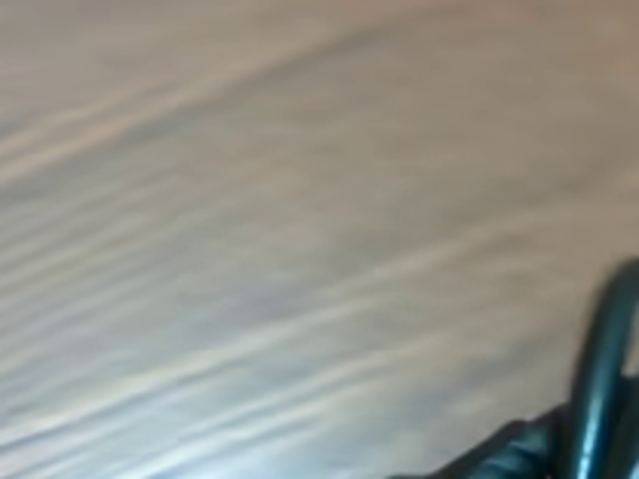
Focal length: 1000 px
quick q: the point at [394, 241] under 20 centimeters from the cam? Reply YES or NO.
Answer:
NO
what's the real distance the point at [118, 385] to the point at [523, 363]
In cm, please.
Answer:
15.7 centimeters
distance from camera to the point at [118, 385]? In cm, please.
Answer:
39.0 centimeters
